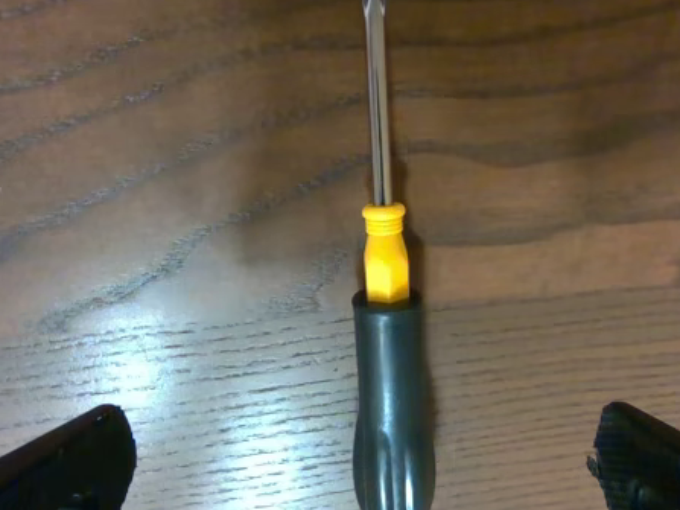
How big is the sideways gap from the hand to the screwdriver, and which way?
0.011 m right
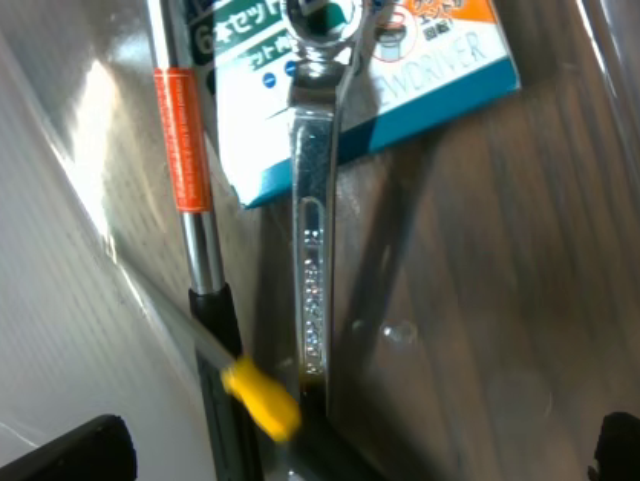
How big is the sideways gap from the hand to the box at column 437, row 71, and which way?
0.019 m right
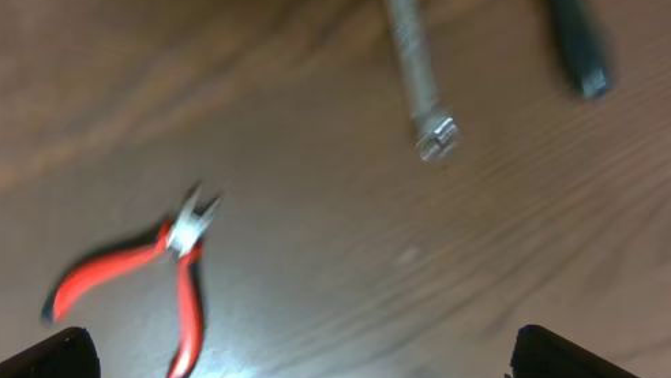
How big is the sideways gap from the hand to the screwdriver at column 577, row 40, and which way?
0.146 m right
